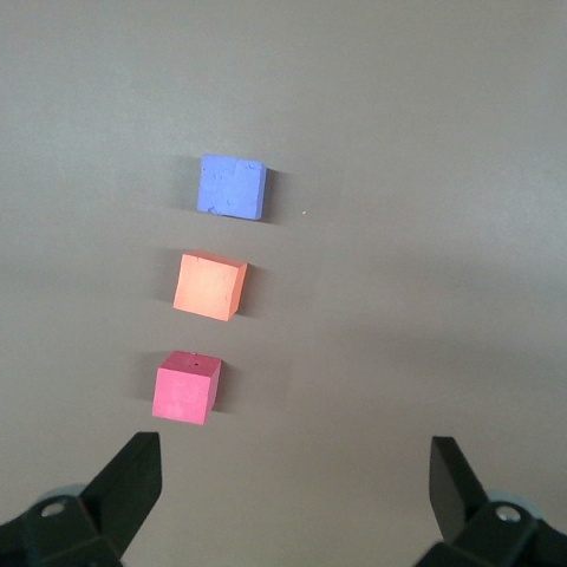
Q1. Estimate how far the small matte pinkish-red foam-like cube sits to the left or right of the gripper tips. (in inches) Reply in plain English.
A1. Seen from the wrist camera, the small matte pinkish-red foam-like cube is offset from the fingertips by 5.6 in left.

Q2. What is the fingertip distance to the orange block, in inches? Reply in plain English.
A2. The orange block lies roughly 14.0 in from the fingertips.

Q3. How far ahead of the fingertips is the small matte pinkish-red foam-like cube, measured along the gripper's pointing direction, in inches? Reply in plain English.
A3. Depth-wise, along the approach, the small matte pinkish-red foam-like cube lies in front of the fingers by 13.4 in.

